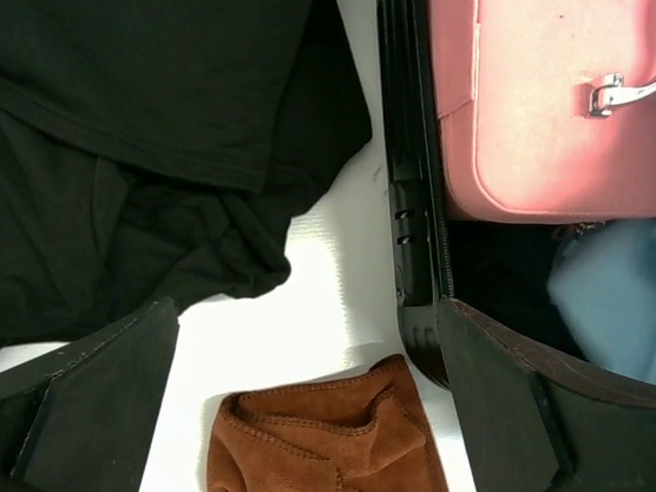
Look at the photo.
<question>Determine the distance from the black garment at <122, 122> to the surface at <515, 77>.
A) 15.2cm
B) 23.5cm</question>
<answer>B</answer>
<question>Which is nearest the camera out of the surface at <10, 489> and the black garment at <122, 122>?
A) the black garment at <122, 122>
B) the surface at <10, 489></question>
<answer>B</answer>
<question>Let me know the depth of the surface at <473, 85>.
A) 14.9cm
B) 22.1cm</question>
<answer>B</answer>
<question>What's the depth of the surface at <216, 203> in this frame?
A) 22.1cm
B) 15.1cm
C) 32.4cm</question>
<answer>C</answer>
